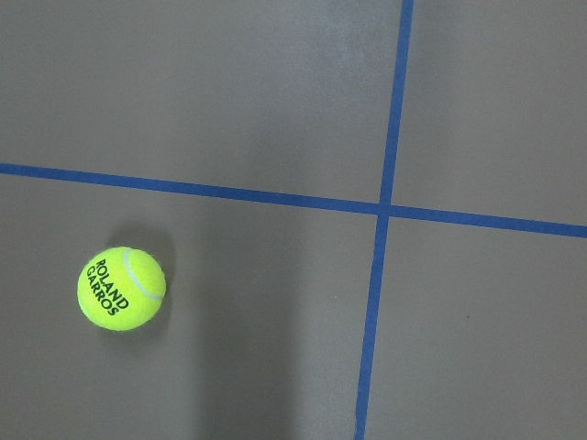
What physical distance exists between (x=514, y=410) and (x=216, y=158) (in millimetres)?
343

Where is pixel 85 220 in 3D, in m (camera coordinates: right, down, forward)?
(-0.196, 0.002, 0.398)

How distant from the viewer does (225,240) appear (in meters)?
0.387

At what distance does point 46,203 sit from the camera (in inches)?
15.79

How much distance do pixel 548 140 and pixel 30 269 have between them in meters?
0.486

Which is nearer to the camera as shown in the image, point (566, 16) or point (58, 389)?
point (566, 16)

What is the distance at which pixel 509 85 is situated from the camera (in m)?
0.372

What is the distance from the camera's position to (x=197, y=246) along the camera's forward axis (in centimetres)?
38.9

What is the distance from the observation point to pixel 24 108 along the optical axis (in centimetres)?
40.6

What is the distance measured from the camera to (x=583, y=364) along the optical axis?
360 mm

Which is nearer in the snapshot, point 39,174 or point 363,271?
point 363,271

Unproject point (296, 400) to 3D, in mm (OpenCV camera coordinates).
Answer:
(3, 162, 378)

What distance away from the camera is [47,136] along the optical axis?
40.3 cm

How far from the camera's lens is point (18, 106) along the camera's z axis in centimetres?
40.6

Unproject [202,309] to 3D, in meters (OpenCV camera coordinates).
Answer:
(-0.084, 0.083, 0.387)

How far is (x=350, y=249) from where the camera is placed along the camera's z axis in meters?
0.378

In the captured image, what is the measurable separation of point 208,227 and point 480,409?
11.31 inches

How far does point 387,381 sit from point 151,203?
10.50 inches

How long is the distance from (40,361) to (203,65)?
0.317 meters

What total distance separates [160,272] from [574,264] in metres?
0.356
